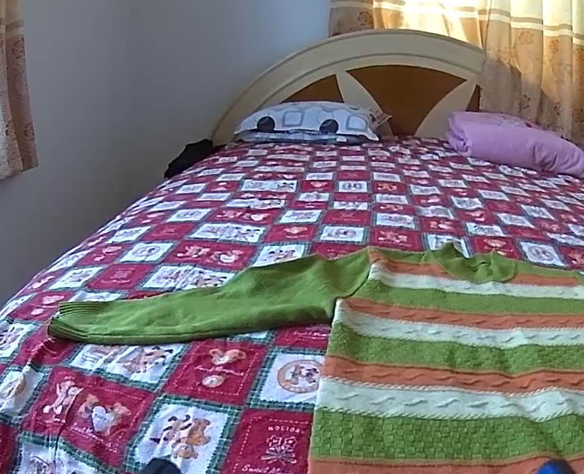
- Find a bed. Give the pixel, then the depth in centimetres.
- (23,354), 44.9cm
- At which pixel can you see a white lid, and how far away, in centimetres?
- Can't see any white lid
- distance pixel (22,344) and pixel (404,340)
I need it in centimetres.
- 48.9cm
